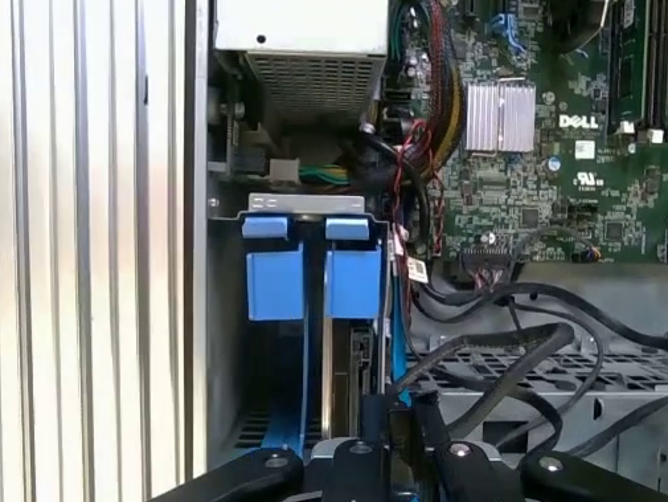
Measure the straight-line distance from the spot at column 303, row 43 to the green motherboard at column 566, row 176.
(A) 83.8 cm (B) 53.8 cm (C) 22.2 cm (D) 34.6 cm
C
How far is the spot at column 4, row 388 from me, looking through this camera?
(A) 35.3 cm (B) 66.8 cm
A
Please report the distance between the lens and the green motherboard at column 566, row 176.
(A) 8.4 cm (B) 16.8 cm (C) 67.4 cm (D) 33.7 cm
D
what's the real distance the spot at column 269, row 281 to the spot at column 127, row 158
(A) 40.2 cm (B) 20.0 cm
B
Is it the case that the spot at column 433, row 125 lies farther from the camera than the spot at column 146, row 466?
(A) Yes (B) No
B
Measure the straight-line distance from the spot at column 433, row 125 to the spot at column 4, row 388.
(A) 138.6 cm (B) 67.0 cm (C) 32.4 cm
C
Estimate the real-world distance between the spot at column 594, row 435 and the spot at column 146, row 466.
(A) 6.1 cm (B) 62.0 cm (C) 28.6 cm (D) 13.2 cm
C
Which of these two is further from the camera: the spot at column 303, row 43, the spot at column 594, row 435?
(A) the spot at column 594, row 435 (B) the spot at column 303, row 43
A
